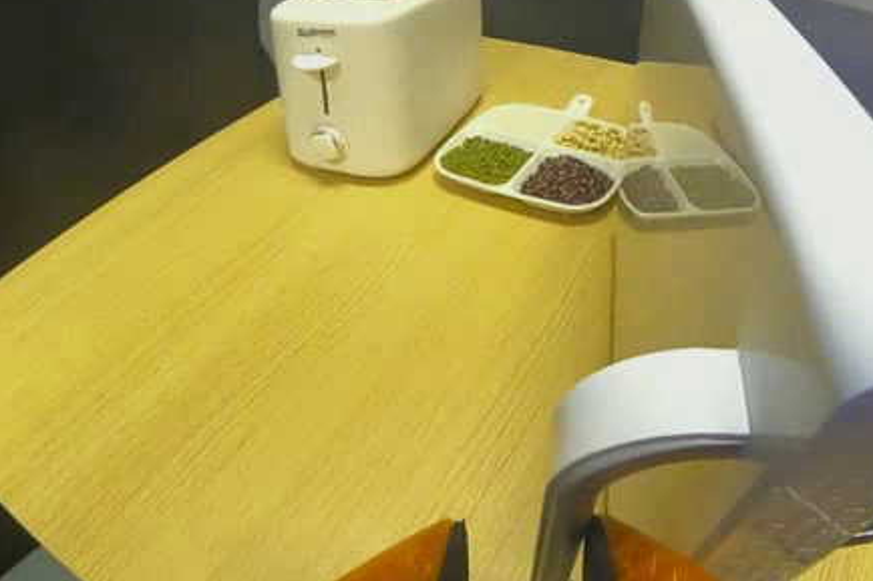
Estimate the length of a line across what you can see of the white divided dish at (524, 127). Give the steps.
True span ≈ 13.3 cm
Opposite edges: (438, 172), (593, 152)
Apparent span = √((593 − 438)² + (172 − 152)²) = 156 px
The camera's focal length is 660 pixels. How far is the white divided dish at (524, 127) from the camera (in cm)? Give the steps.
Depth = focal length × true span / apparent span = 660 × 13.3 / 156 = 56.3 cm
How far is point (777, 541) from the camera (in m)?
0.118
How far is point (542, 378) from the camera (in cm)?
36.0
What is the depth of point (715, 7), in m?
0.194
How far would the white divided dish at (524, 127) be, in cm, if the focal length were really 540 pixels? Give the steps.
Depth = focal length × true span / apparent span = 540 × 13.3 / 156 = 46.0 cm
